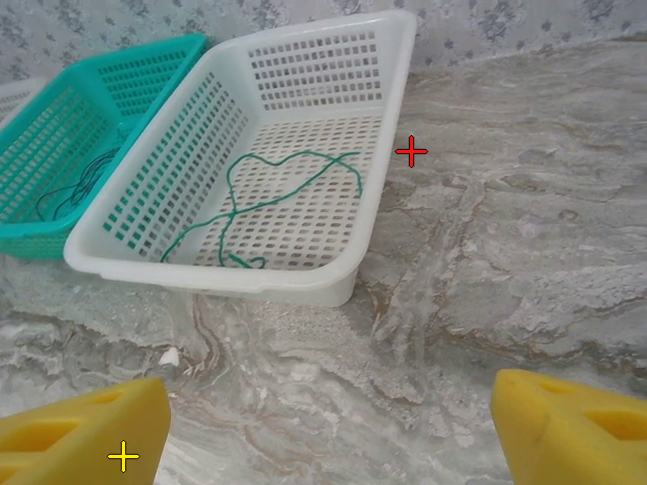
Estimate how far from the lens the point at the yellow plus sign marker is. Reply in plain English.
It's roughly 75mm from the lens.
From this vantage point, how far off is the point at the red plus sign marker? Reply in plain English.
Its depth is about 436mm.
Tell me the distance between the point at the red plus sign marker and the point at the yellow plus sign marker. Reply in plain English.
It comes to 411mm.
